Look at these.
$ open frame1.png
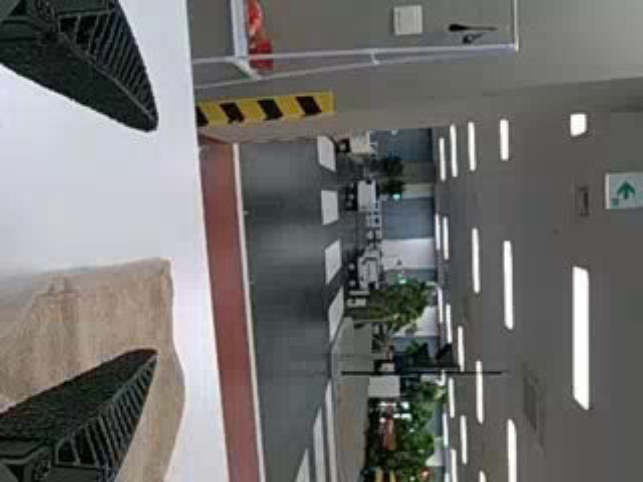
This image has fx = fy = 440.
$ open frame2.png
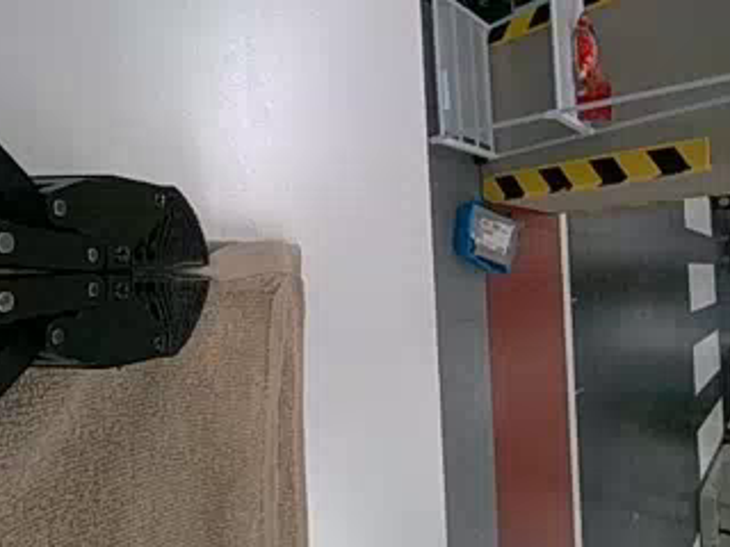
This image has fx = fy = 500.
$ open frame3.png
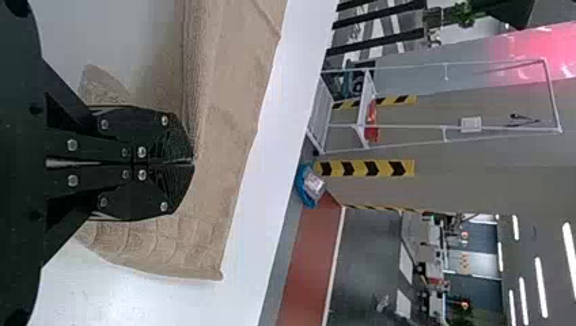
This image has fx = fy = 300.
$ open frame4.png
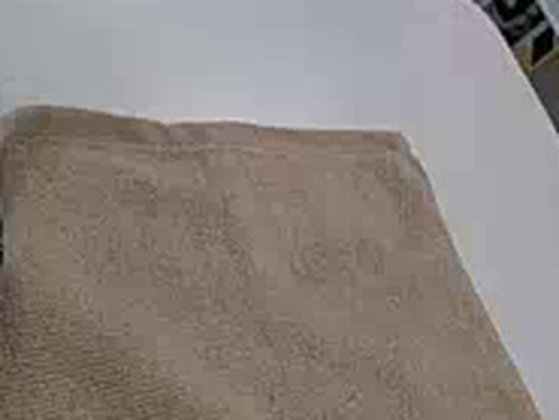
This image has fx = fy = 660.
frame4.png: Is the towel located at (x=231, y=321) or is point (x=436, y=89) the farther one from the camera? I think point (x=436, y=89).
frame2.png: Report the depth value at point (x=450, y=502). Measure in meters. I'd say 1.80 metres.
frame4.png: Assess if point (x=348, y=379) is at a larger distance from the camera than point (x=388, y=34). No
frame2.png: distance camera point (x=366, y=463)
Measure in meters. Point (x=366, y=463) sits about 0.30 metres away.
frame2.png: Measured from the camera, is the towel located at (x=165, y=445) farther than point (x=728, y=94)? No
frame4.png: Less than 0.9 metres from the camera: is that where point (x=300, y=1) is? Yes
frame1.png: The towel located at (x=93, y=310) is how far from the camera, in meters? That's 0.34 metres.
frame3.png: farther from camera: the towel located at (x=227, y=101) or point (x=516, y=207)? Point (x=516, y=207) is farther.
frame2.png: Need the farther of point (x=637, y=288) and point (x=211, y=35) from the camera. The farther one is point (x=637, y=288).
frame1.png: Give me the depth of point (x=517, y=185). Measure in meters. Approximately 5.62 metres.
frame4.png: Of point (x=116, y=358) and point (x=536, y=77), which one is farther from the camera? Point (x=536, y=77) is more distant.
